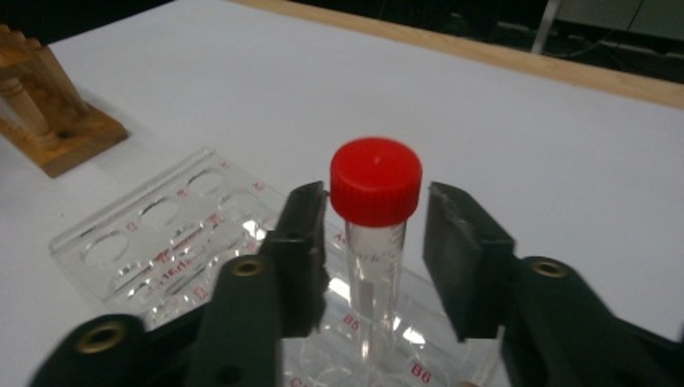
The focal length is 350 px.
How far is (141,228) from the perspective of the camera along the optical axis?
14.5cm

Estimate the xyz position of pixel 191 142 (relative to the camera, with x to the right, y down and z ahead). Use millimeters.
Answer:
(-130, -44, 303)

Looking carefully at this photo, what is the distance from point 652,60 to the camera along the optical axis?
5.196 feet

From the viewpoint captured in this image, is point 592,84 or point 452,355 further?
point 592,84

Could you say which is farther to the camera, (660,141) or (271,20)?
(271,20)

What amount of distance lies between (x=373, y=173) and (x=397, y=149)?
0.011 m

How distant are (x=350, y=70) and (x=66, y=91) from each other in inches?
10.41

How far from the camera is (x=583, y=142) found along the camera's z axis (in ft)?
0.913

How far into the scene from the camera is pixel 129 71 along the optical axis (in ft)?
1.329

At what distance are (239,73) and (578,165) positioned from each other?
13.24 inches

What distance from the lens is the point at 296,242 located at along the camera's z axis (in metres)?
0.073

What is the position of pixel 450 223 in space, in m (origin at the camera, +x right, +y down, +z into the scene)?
(0.026, 0.007, 0.083)

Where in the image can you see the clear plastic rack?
[152,234]

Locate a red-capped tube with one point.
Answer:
[373, 242]

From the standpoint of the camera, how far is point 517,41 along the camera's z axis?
1.810 meters

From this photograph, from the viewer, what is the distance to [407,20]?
1641 millimetres

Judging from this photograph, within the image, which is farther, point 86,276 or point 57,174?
point 57,174

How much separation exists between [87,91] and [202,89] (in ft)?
0.423

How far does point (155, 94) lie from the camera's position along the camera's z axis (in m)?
0.364
